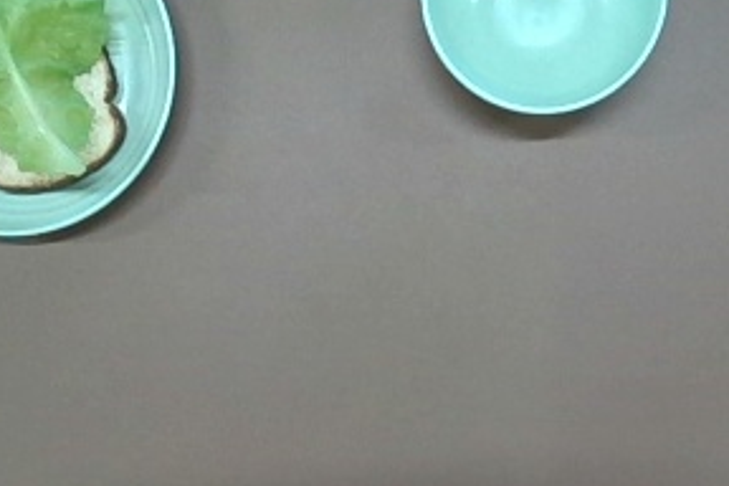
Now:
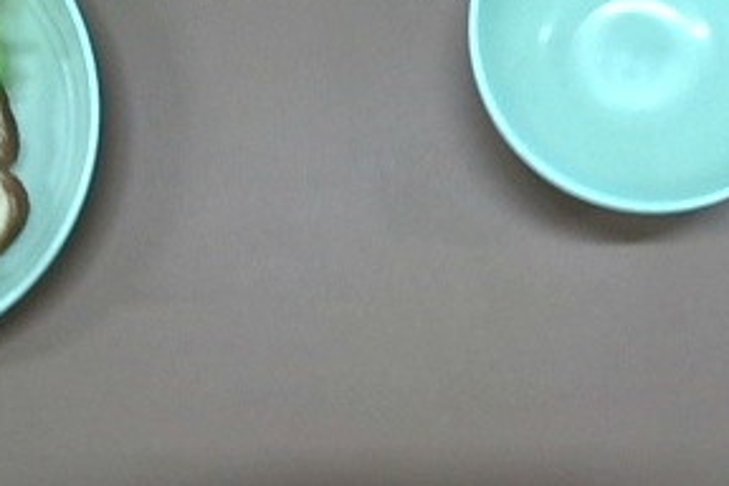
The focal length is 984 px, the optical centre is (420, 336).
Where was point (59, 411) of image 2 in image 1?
[152, 268]
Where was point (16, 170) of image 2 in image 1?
[116, 102]
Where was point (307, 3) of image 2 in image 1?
out of view
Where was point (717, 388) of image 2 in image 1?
[602, 237]
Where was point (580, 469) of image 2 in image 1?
[510, 295]
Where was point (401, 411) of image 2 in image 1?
[386, 259]
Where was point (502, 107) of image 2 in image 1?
[446, 47]
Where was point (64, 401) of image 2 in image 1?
[156, 260]
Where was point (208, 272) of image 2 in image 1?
[251, 168]
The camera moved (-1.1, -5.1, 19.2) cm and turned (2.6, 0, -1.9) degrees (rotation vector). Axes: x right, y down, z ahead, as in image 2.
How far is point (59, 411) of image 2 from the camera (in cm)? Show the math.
Same point in image 1: (152, 268)
Lens distortion: small
Without the rotation = (152, 268) rotated by (-2.6, 0, 1.9) degrees = (154, 304)
Shift in y = 304 − 411 = -107 px
Pixels from centre = 304 − 336 = -32 px
Depth = (focal length × move down − pixels from centre × move ahead) ÷ shift = (984 × (-5.1) − (-32) × 19.2) ÷ (-107) = (-5018.4 − (-614.4)) ÷ (-107) = -4404 ÷ (-107) = 41.2 cm
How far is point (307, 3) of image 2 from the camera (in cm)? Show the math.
Same point in image 1: out of view, so can't triangulate
Depth ≈ 40.7 cm
